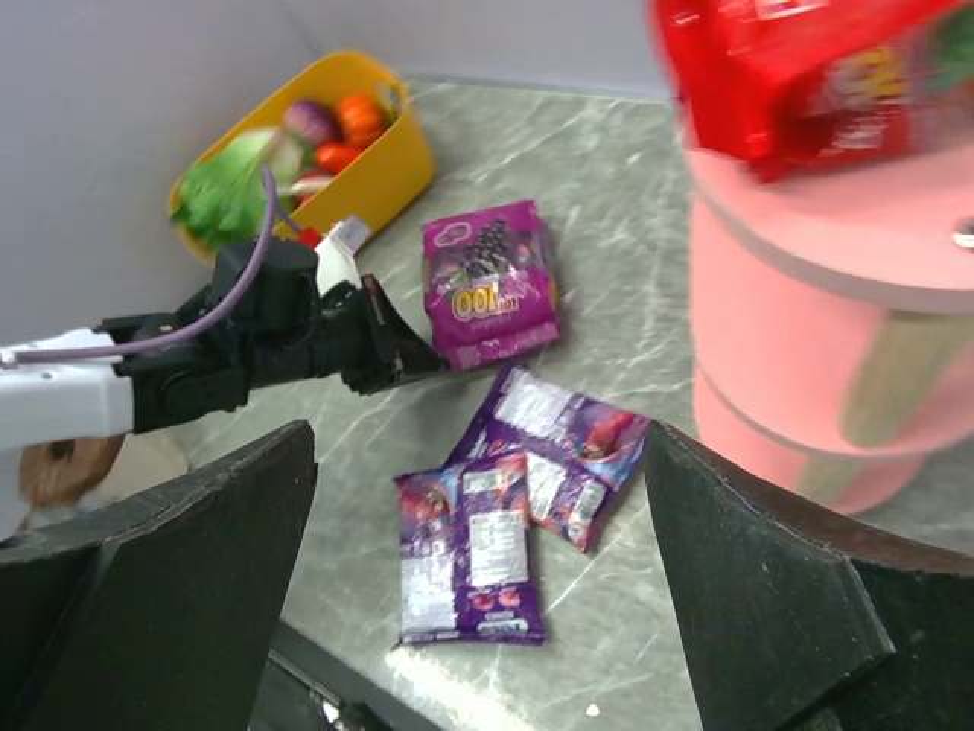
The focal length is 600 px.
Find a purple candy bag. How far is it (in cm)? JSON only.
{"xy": [467, 590], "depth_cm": 51.4}
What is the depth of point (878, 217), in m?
0.193
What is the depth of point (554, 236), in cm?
68.4
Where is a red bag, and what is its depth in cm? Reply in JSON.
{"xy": [789, 84], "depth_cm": 17.4}
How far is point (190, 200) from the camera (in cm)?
65.0
